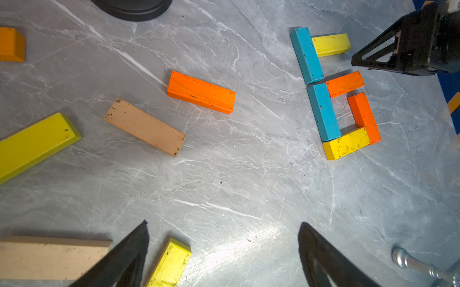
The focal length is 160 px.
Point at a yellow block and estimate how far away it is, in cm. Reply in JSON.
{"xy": [56, 128], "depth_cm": 16.7}
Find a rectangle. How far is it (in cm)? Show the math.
Pixel: (127, 117)
Endpoints: (139, 138), (151, 115)
Span in pixels = √((151 - 139)² + (138 - 115)²) = 26 px
Actual span ≈ 2.9 cm
Distance = focal length × actual span / span in pixels = 160 × 2.9 / 26 = 17.8 cm
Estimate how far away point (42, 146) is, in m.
0.161
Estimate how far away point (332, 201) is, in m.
0.262
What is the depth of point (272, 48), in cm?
27.0
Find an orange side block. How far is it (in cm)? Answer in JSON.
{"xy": [347, 83], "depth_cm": 28.6}
